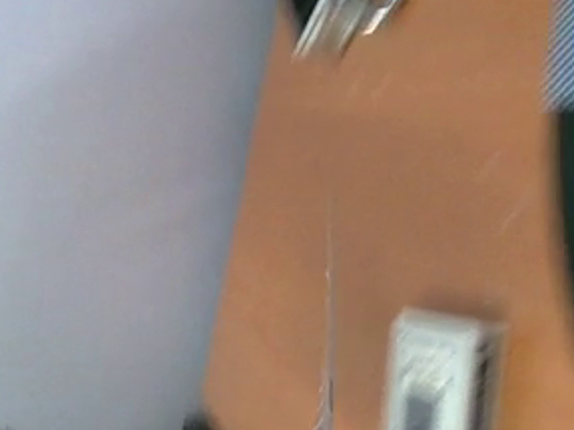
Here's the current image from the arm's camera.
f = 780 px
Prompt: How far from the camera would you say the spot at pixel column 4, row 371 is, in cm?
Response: 70.3 centimetres.

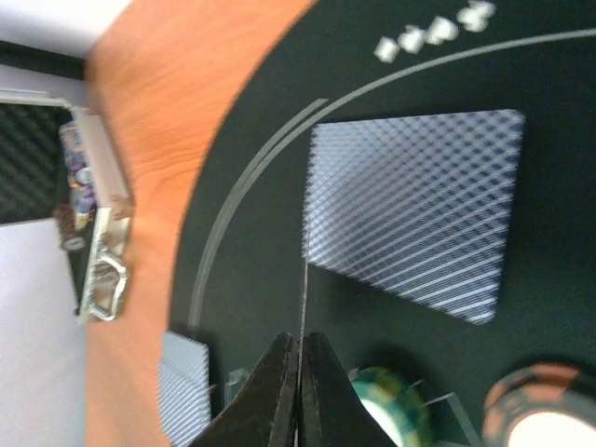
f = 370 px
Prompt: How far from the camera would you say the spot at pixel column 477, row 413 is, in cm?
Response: 11.2 centimetres.

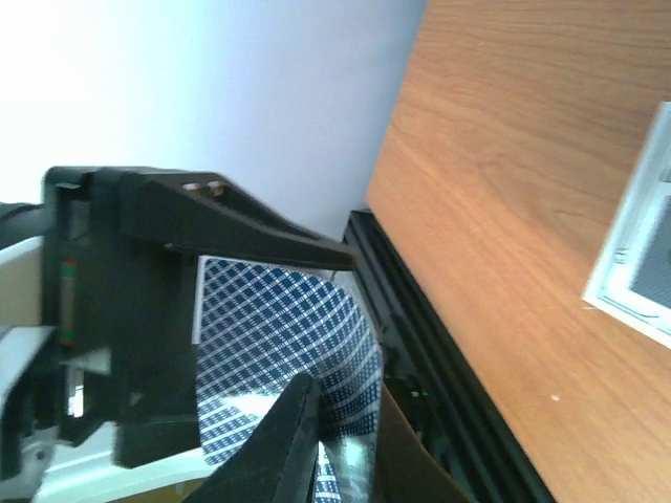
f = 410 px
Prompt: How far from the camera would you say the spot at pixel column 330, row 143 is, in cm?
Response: 51.8 centimetres.

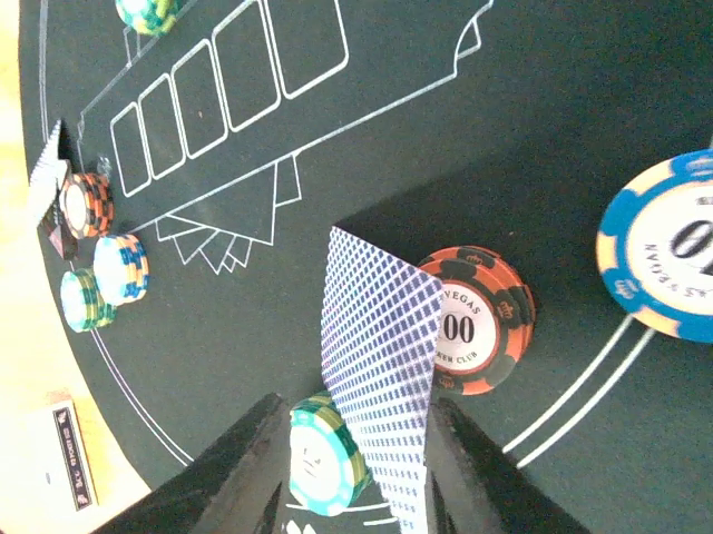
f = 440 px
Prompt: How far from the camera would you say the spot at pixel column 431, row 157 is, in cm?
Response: 13.5 centimetres.

